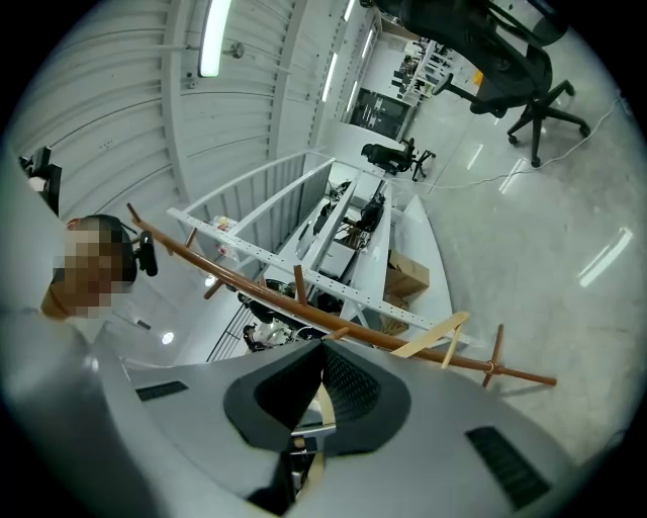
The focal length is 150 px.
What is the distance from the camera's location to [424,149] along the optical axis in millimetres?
2163

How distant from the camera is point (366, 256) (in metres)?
1.16

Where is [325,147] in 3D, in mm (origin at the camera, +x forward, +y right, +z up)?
(3792, 47, 3283)

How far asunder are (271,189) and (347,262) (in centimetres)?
270.1

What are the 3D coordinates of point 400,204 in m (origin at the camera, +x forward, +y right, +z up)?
(2.138, 1.200, 0.875)

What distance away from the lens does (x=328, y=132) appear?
3.71m

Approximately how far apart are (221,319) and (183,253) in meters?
5.69

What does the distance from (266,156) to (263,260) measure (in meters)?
2.56

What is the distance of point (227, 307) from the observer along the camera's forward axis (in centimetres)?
491.6

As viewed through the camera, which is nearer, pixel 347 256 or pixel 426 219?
pixel 426 219

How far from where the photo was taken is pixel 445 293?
74.6 cm

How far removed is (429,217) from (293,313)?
1845 mm

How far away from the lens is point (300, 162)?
1.76 m

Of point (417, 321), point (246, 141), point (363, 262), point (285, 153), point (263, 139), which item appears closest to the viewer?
point (417, 321)

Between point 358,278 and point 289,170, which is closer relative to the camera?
point 358,278

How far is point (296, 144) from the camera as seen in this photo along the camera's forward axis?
2.82 meters

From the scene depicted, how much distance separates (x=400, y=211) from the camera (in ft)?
6.66
